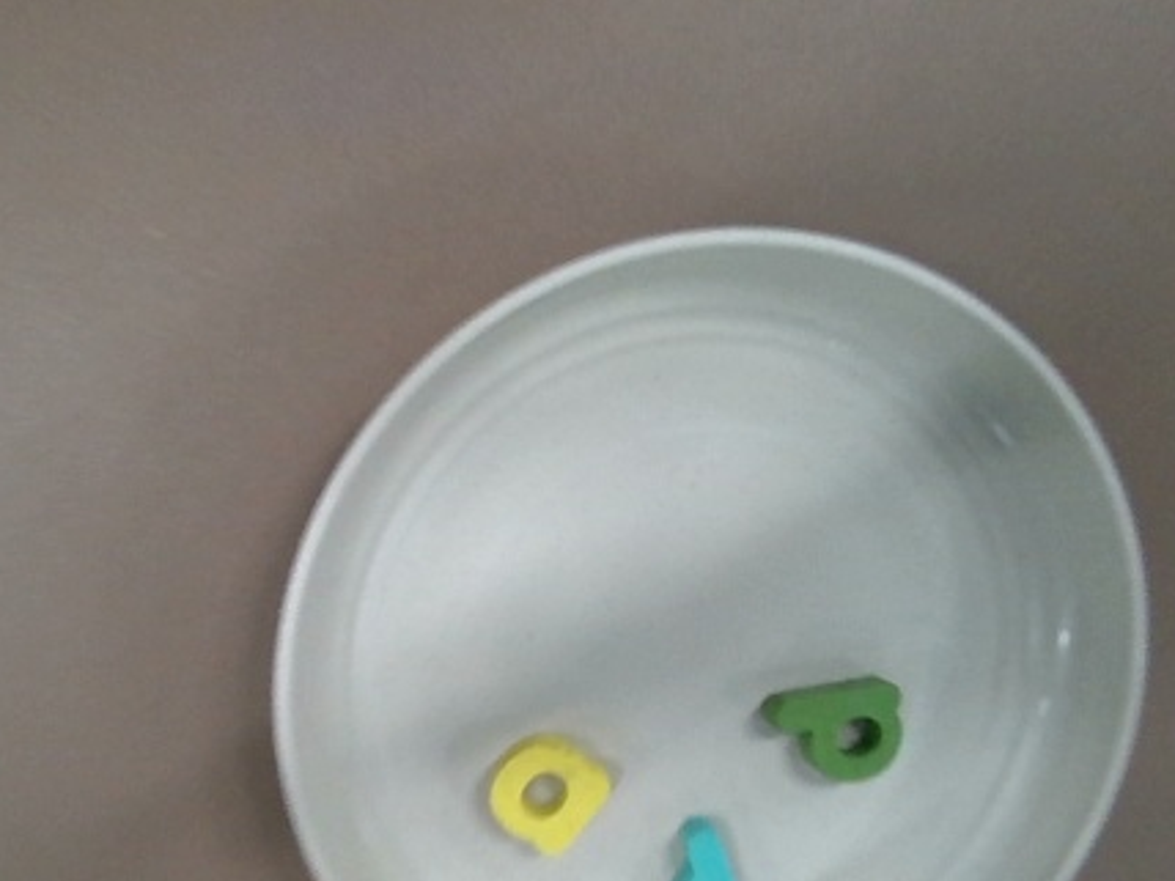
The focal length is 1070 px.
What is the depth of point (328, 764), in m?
0.234
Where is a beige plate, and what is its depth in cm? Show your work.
Position in the image: (695, 462)
Edges: (278, 758), (1144, 567)
Apparent size = sqrt((1144 - 278)^2 + (758 - 567)^2) = 887 px
True size ≈ 19.7 cm
Distance from the camera = focal length * true size / apparent size = 1070 * 19.7 / 887 = 23.8 cm
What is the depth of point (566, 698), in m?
0.254
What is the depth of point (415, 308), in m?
0.236
